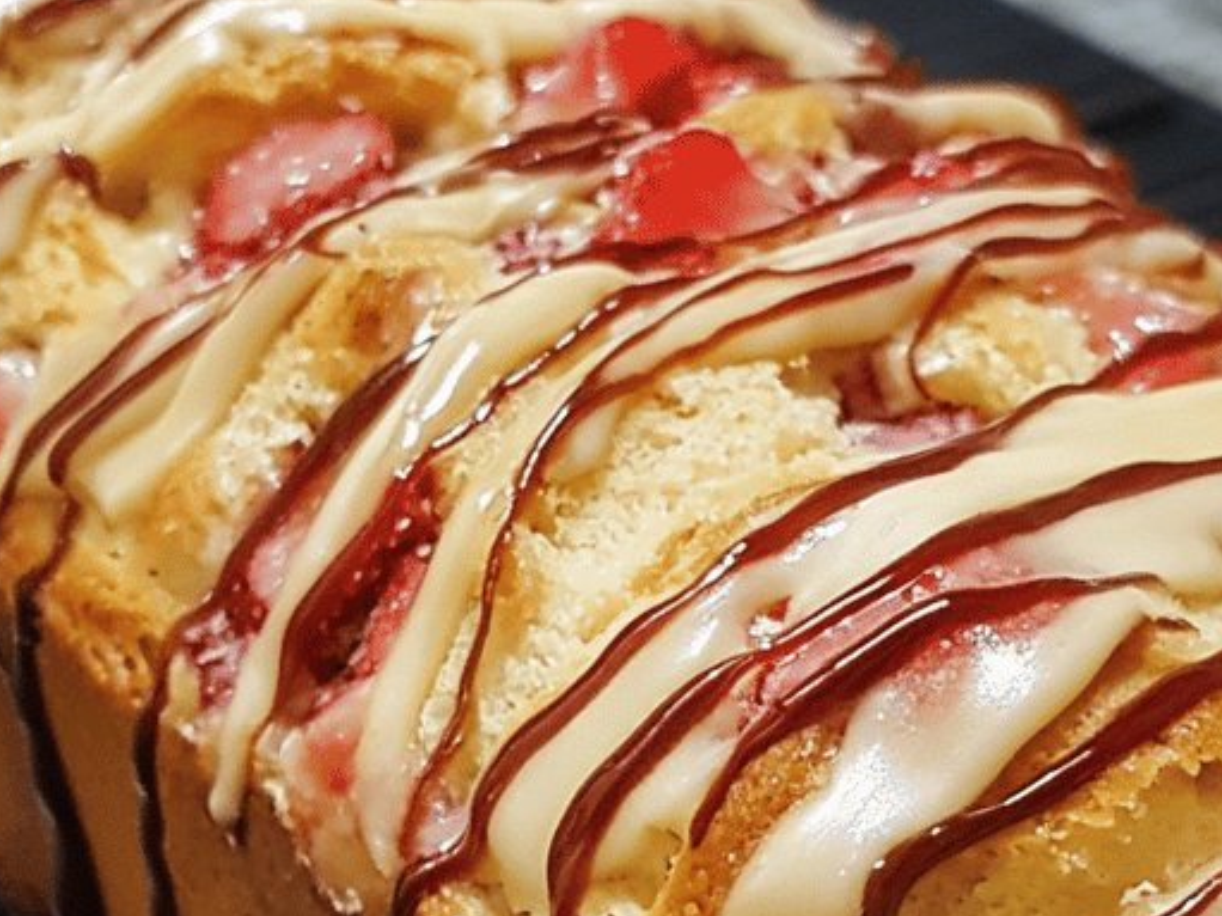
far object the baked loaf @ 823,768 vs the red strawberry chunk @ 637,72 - the red strawberry chunk
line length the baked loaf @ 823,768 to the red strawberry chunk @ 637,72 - 11 centimetres
